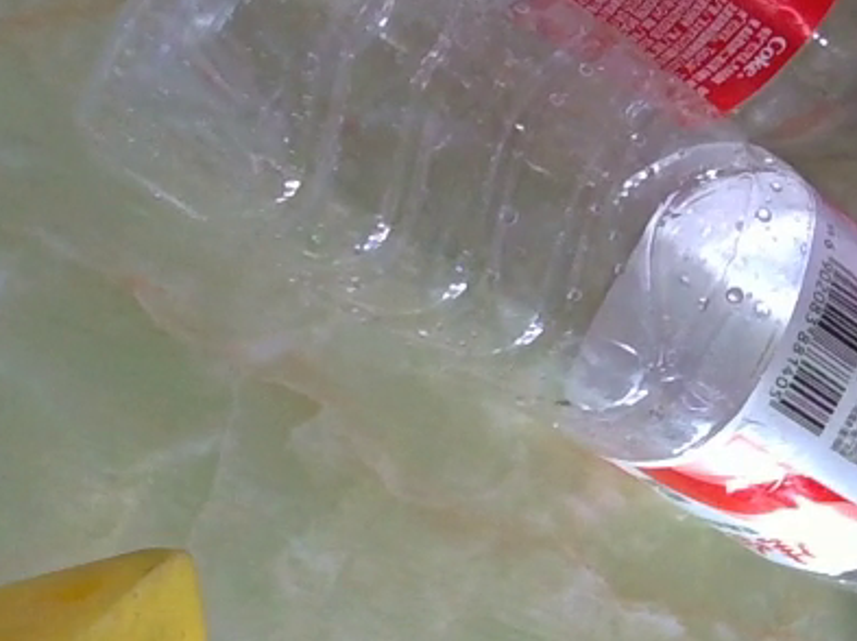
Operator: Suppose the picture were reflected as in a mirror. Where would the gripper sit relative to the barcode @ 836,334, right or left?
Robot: Right
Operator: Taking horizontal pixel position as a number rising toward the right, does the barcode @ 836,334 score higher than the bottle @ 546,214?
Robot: Yes
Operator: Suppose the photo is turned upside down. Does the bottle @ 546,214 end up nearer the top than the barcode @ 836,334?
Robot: No
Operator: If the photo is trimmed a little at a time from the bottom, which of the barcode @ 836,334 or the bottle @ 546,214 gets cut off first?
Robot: The barcode
